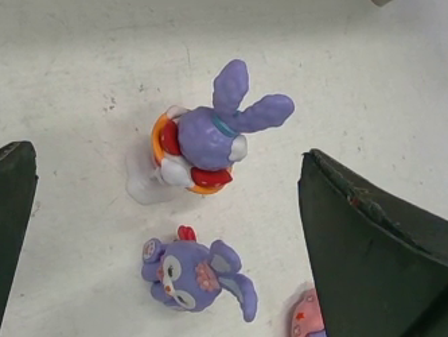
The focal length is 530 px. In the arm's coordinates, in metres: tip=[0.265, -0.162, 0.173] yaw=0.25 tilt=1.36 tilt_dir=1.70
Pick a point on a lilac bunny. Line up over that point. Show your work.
Lilac bunny: pixel (210, 138)
Spot straight below the gripper: (25, 241)
Gap right in the image: about 0.067 m
Gap up in the image: about 0.047 m
Image right, in the arm's axes = (cos(yaw), sin(yaw)) = (cos(0.25), sin(0.25)) = (0.969, 0.247)
Image up, in the arm's axes = (-sin(yaw), cos(yaw)) = (-0.247, 0.969)
Move = gap right * image right + gap up * image up = 0.067 * (0.969, 0.247) + 0.047 * (-0.247, 0.969) = (0.053, 0.062) m
Goal = tip + move = (0.265, -0.162) + (0.053, 0.062) = (0.318, -0.100) m
Distance to move = sqrt(0.053^2 + 0.062^2) = 0.082 m
Lined up before moving (within 0.02 m)? 0.082 >= 0.02, so no
